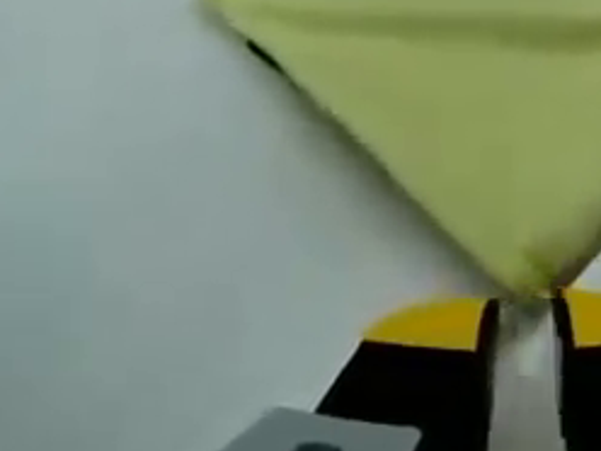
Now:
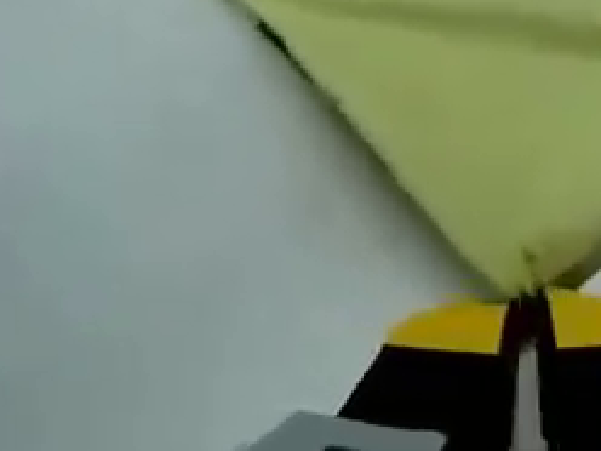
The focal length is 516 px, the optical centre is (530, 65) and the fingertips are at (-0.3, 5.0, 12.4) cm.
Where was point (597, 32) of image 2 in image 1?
[574, 25]
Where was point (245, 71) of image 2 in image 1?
[236, 88]
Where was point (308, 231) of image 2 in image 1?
[307, 240]
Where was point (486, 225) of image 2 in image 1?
[488, 226]
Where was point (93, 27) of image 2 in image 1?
[82, 62]
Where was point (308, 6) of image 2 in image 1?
[292, 18]
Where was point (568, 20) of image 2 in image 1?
[546, 17]
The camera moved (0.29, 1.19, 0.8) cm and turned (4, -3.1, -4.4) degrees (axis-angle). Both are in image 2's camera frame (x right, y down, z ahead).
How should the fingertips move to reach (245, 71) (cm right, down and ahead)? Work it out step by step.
In image 1: (236, 88)
Lens distortion: significant, but it mostly cancels in the depth
Corrected for the turn = (236, 88) rotated by (-4, 3.1, 4.4) degrees = (269, 102)
Disparity in y = 102 - 71 = 31 px
Pixels from centre = 102 - 65 = 37 px
Depth = (focal length * move down - pixels from centre * move ahead) / disparity = (516 * 1.19 - 37 * 0.8) / 31 = (614.04 - 29.6) / 31 = 584.44 / 31 = 18.9 cm
Right of the camera ~ -11.7 cm
Down from the camera ~ 0.2 cm
From the fingertips = (right, down, depth) - fingertips = (-11.7, 0.2, 18.9) - (-0.3, 5.0, 12.4) = (-11.4, -4.8, 6.5) cm
Between the fingers? no
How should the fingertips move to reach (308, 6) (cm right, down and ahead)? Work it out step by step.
In image 1: (292, 18)
Lens distortion: significant, but it mostly cancels in the depth
Corrected for the turn = (292, 18) rotated by (-4, 3.1, 4.4) degrees = (329, 38)
Disparity in y = 38 - 6 = 32 px
Pixels from centre = 38 - 65 = -27 px
Depth = (focal length * move down - pixels from centre * move ahead) / disparity = (516 * 1.19 - (-27) * 0.8) / 32 = (614.04 - (-21.6)) / 32 = 635.64 / 32 = 19.9 cm
Right of the camera ~ -9.2 cm
Down from the camera ~ -2.5 cm
From the fingertips = (right, down, depth) - fingertips = (-9.2, -2.5, 19.9) - (-0.3, 5.0, 12.4) = (-8.9, -7.5, 7.5) cm
Between the fingers? no
